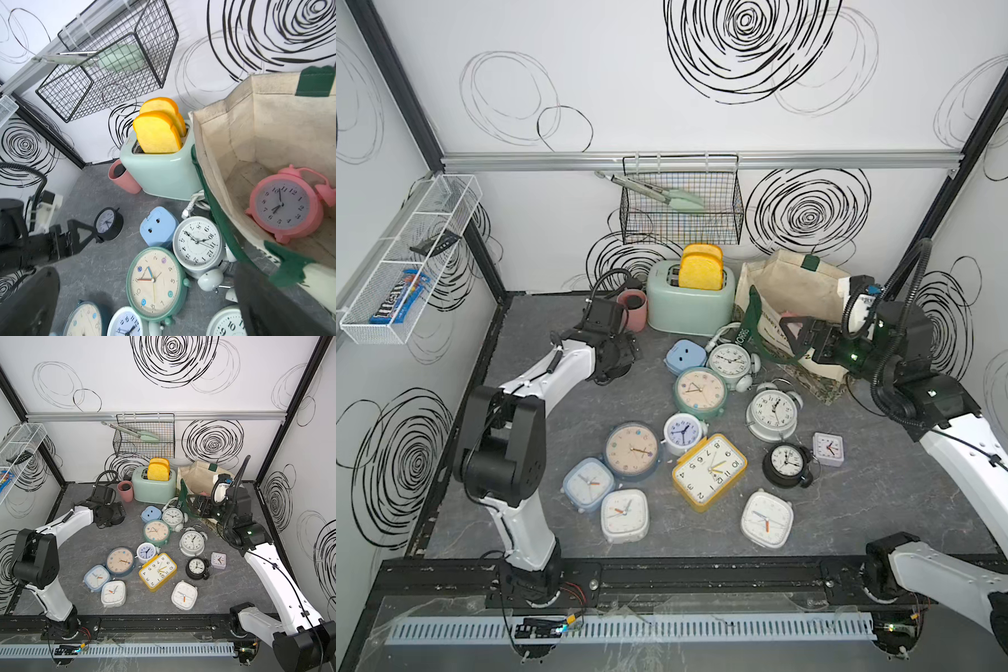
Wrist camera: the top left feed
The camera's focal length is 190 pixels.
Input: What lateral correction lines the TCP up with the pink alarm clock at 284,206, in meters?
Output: Right: 0.254 m.
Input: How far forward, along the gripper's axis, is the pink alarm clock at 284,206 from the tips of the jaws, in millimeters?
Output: 220 mm.
